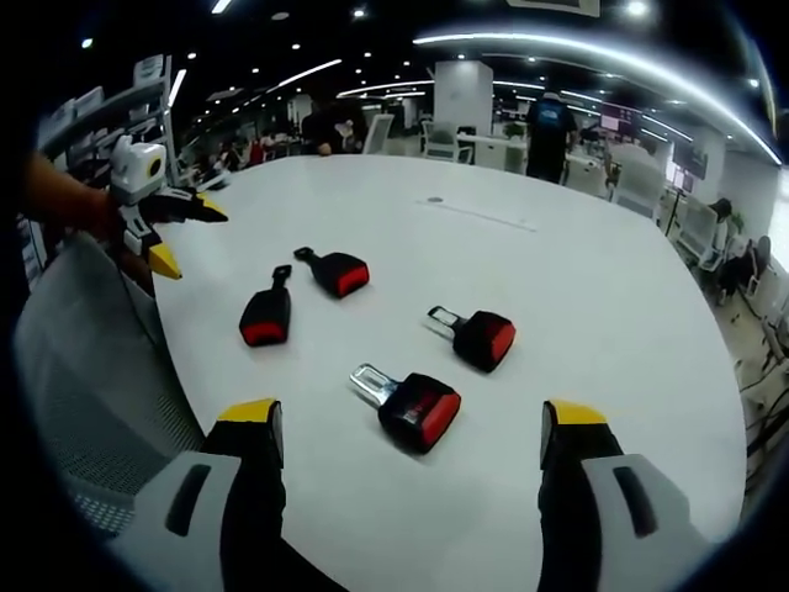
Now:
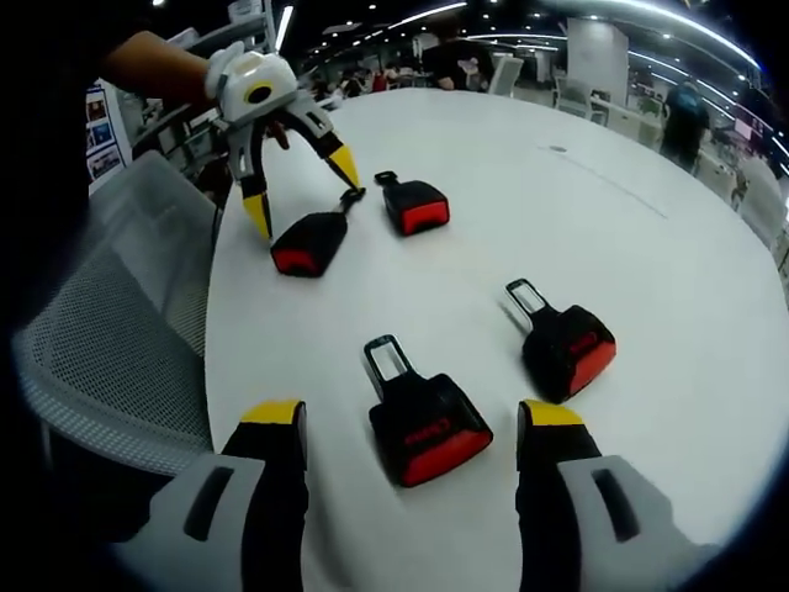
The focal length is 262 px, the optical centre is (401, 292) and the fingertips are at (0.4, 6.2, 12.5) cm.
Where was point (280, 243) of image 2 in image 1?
[245, 321]
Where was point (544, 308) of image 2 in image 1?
[457, 320]
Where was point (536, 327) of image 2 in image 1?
[456, 333]
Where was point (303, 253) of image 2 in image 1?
[272, 324]
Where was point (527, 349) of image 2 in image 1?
[456, 348]
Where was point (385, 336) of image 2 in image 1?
[361, 365]
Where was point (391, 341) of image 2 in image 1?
[367, 366]
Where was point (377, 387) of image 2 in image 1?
[371, 400]
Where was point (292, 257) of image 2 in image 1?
[259, 329]
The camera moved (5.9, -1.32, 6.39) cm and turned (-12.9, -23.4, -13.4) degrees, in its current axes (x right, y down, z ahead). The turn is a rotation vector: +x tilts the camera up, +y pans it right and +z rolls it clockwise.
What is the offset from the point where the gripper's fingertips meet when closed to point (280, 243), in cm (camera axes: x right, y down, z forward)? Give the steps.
Same point in image 1: (245, 321)
Lens distortion: too large to triangulate
Depth by eye ~ 21.8 cm
Right of the camera ~ -11.1 cm
Down from the camera ~ -4.5 cm
From the fingertips = (right, down, depth) - fingertips = (-11.1, -4.5, 21.8) - (0.4, 6.2, 12.5) = (-11.5, -10.7, 9.3) cm
Between the fingers? no
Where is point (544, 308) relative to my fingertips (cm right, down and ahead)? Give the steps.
Same point in image 1: (457, 320)
Lens distortion: too large to triangulate
Depth by eye ~ 15.3 cm
Right of the camera ~ 9.3 cm
Down from the camera ~ 1.1 cm
From the fingertips = (right, down, depth) - fingertips = (9.3, 1.1, 15.3) - (0.4, 6.2, 12.5) = (8.9, -5.1, 2.8) cm
Between the fingers? no
